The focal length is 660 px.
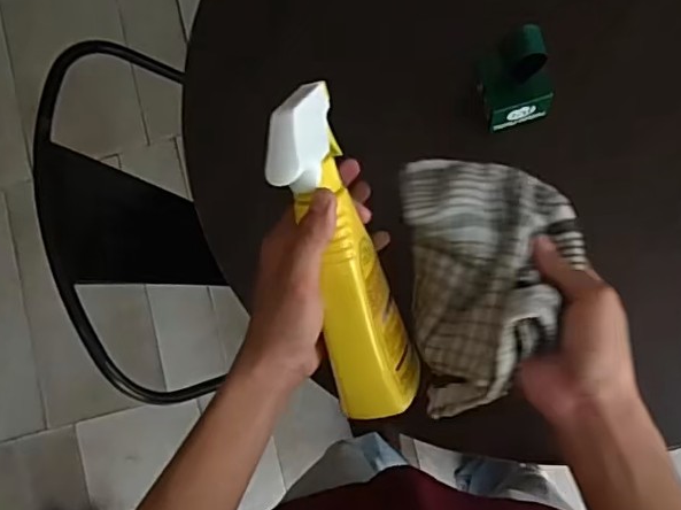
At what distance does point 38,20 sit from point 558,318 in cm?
158.6

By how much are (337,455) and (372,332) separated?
1.576 feet

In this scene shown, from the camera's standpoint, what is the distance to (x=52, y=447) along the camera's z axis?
149.3 cm

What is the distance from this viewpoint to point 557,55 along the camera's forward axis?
0.701 m

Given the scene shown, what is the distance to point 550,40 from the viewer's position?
705 mm

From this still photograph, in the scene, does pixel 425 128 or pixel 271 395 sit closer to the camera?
pixel 271 395

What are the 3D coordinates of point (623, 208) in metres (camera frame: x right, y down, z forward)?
(0.293, -0.048, 0.675)

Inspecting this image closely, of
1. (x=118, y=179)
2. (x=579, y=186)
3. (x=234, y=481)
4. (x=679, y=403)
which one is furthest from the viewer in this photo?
(x=118, y=179)

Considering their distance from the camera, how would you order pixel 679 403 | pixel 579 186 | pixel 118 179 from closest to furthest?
pixel 679 403 < pixel 579 186 < pixel 118 179

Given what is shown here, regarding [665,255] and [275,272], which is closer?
[275,272]

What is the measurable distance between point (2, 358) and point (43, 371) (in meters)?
0.098

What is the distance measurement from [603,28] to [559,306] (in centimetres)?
39.4

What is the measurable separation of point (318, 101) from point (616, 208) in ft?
1.295

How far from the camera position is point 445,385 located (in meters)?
0.469

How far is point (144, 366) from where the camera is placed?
148.1 centimetres

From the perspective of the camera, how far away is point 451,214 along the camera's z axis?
1.472 ft

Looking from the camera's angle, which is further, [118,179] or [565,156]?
[118,179]

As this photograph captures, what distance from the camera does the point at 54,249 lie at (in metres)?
0.691

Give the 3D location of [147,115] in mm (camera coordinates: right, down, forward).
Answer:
(-447, -323, 1544)

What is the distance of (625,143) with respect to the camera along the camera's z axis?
2.193 feet

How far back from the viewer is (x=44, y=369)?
1508 millimetres

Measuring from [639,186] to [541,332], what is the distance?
32.3cm

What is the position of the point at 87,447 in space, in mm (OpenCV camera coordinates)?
(-567, 433, 1470)
